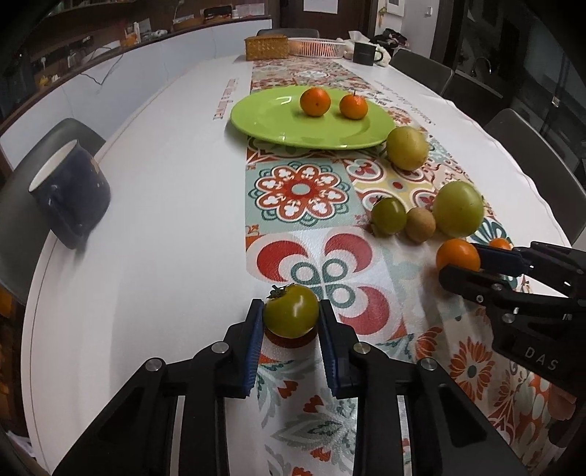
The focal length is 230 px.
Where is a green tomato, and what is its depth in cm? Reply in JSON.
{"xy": [292, 308], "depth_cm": 10.2}
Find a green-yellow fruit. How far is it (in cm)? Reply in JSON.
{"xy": [407, 147], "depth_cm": 18.7}
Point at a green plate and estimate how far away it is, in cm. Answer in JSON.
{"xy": [271, 114], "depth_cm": 27.4}
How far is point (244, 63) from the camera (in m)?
0.57
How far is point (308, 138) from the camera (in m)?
0.23
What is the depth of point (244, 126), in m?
0.23
